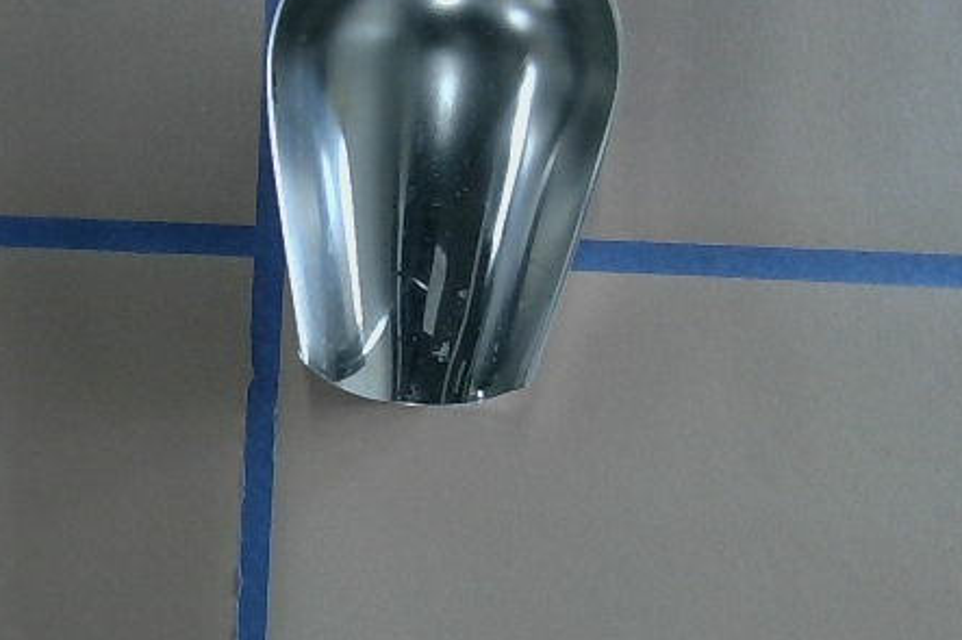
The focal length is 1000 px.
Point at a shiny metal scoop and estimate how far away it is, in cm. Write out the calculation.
Position in the image: (441, 55)
Opposite edges: (270, 114), (609, 114)
Apparent size = 609 - 270 = 339 px
True size: about 9.5 cm
Distance = focal length * true size / apparent size = 1000 * 9.5 / 339 = 28.0 cm
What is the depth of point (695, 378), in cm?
31.7
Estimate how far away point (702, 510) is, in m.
0.318
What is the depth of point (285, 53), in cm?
28.0
